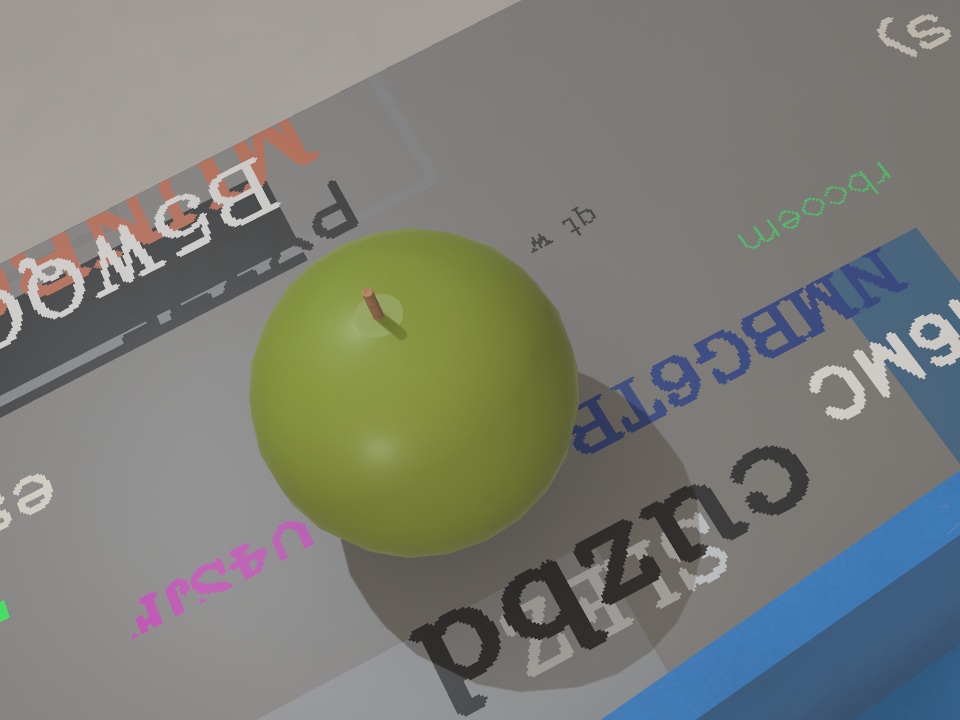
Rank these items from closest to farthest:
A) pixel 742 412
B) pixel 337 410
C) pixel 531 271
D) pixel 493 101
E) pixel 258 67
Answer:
pixel 337 410, pixel 742 412, pixel 531 271, pixel 493 101, pixel 258 67

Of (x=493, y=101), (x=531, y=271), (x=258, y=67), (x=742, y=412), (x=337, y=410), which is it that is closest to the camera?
(x=337, y=410)

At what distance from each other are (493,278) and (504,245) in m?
0.08

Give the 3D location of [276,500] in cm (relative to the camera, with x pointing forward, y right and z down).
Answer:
(43.3, -5.4, 3.7)

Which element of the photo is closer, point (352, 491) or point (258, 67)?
point (352, 491)

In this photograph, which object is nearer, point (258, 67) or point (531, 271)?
point (531, 271)

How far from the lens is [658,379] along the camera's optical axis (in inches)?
16.91

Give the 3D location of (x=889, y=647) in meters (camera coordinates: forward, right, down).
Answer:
(0.346, 0.086, 0.061)

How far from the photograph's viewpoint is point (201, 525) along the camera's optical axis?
1.424ft

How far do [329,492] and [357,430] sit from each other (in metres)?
0.02

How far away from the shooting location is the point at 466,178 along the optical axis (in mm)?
473

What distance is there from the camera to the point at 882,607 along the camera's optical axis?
322 mm

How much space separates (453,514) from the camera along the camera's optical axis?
37.2 cm

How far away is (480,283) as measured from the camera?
0.37 m

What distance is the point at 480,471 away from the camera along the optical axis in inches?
14.45

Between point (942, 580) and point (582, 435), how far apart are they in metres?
0.12

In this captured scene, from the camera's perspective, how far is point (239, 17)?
1562 millimetres

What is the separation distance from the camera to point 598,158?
46.8 cm

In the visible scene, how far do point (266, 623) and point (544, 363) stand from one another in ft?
0.34

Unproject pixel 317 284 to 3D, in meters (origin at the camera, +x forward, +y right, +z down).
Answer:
(0.380, -0.038, -0.017)

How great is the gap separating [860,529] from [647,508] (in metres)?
0.05

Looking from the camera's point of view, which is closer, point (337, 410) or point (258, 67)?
point (337, 410)

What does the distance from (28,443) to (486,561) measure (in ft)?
0.45
